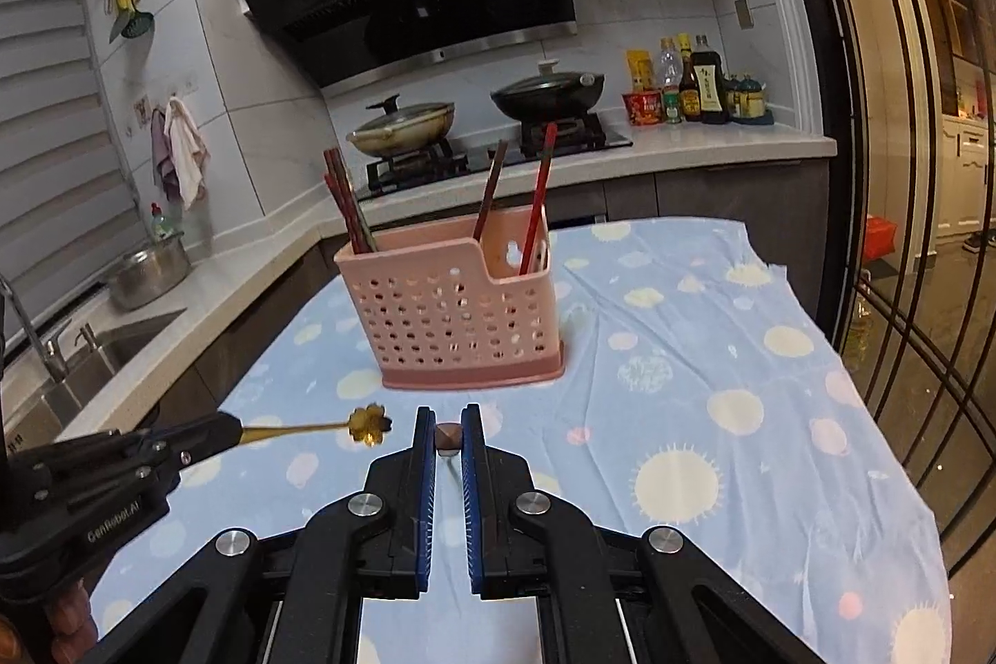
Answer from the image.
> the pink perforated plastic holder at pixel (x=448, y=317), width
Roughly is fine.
Approximately 18 cm.
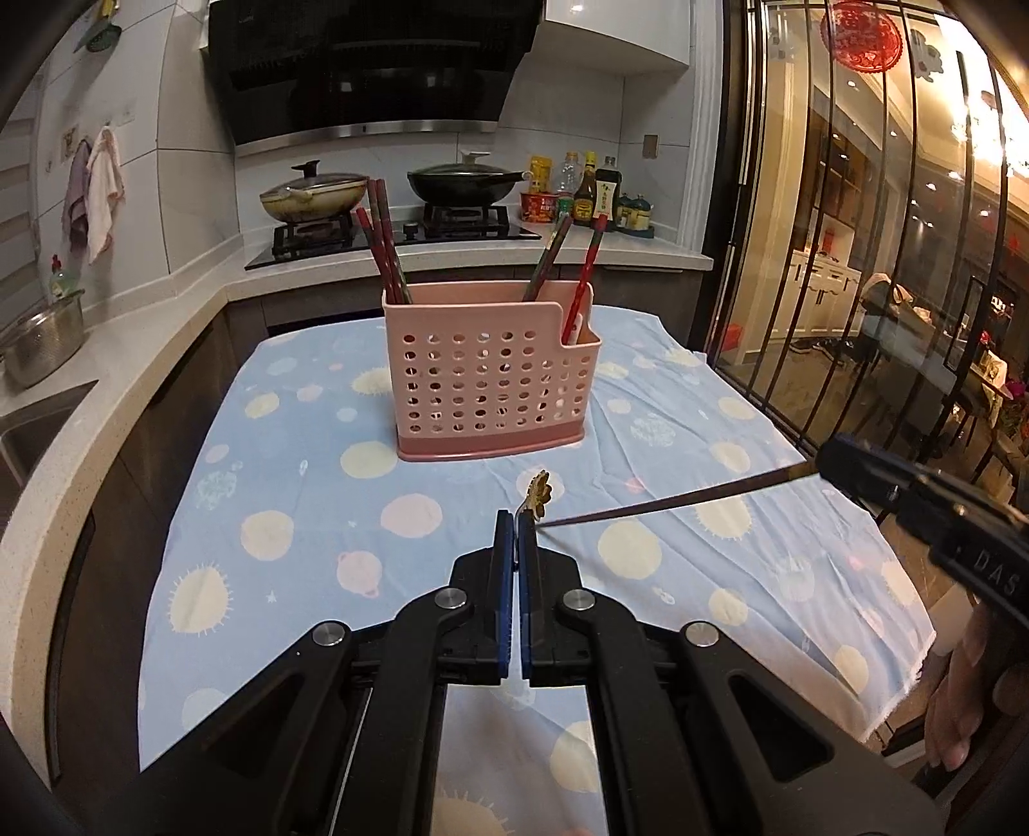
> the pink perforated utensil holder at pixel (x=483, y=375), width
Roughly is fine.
Approximately 18 cm.
